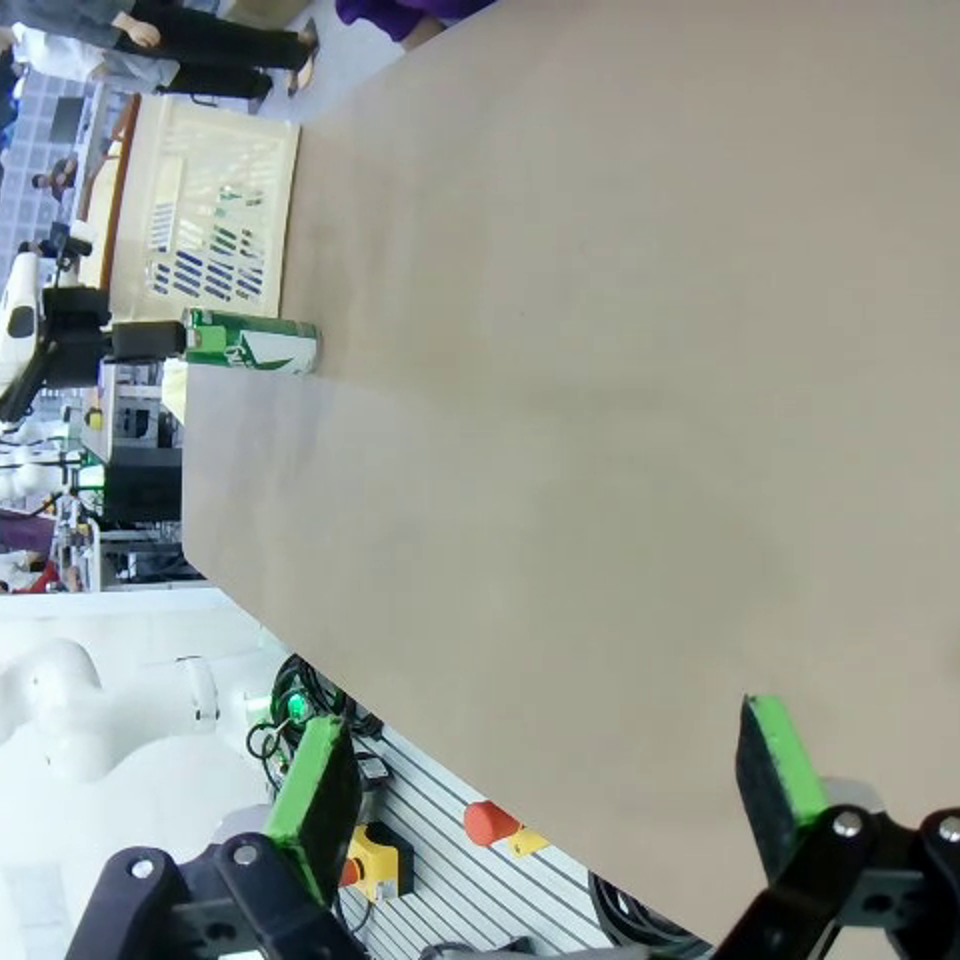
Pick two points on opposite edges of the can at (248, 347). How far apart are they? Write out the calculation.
Real size ≈ 4.4 cm
Endpoints: (247, 367), (252, 317)
Apparent size = √((252 - 247)² + (367 - 317)²) = 50 px
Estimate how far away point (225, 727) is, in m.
0.860
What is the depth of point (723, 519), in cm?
31.1
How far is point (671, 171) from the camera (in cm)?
32.8
